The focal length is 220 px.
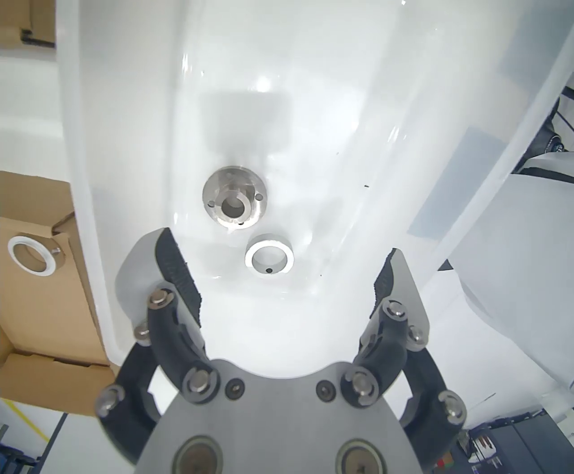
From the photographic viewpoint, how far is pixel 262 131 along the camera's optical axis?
0.168m

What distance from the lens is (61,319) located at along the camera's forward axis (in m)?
0.261

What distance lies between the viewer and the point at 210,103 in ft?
0.509

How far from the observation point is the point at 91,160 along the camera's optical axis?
0.170m

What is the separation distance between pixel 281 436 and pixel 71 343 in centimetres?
39.5

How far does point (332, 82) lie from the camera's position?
154 millimetres

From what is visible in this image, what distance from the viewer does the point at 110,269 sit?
0.735 ft

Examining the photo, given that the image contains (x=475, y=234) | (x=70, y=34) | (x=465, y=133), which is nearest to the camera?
(x=70, y=34)

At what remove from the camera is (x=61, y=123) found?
0.152 m

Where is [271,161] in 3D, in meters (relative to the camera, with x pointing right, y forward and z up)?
(-0.006, 0.180, 0.065)

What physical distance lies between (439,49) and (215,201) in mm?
205

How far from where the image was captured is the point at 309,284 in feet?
0.849

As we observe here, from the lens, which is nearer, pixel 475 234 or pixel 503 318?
pixel 503 318

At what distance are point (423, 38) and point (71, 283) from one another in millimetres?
402

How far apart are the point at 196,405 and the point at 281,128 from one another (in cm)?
17.5

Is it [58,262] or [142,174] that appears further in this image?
[58,262]

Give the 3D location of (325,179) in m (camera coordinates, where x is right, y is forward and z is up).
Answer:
(0.042, 0.192, 0.054)
